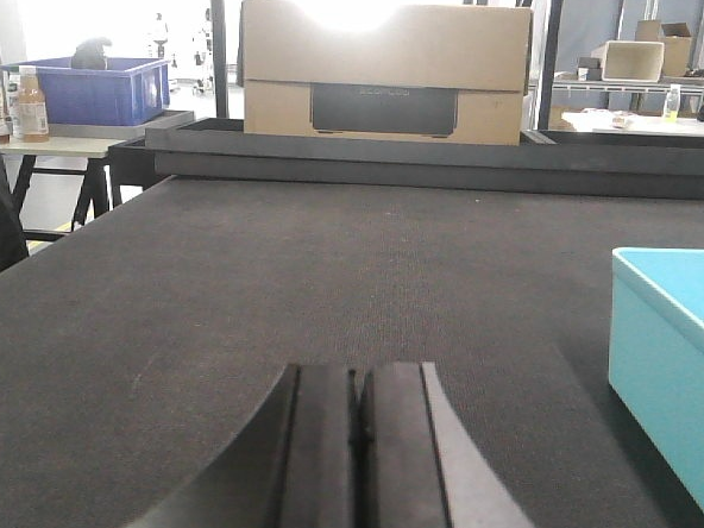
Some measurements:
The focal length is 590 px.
Operator: Where in the image do you see the dark royal-blue plastic crate, and how far from the camera (in meters)?
Robot: <94, 88>, 1.593 metres
Operator: I want to know how far the low dark rail near <457, 158> is from the camera. (Unit: meters) Leave out the unit.
Robot: 1.005
Operator: Let me know the depth of the surface at <579, 297>. (Unit: meters) Leave out the unit.
Robot: 0.603
Operator: Any drink bottle in view? Answer yes or no.
Robot: Yes.
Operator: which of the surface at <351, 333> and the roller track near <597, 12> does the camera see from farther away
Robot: Not visible.
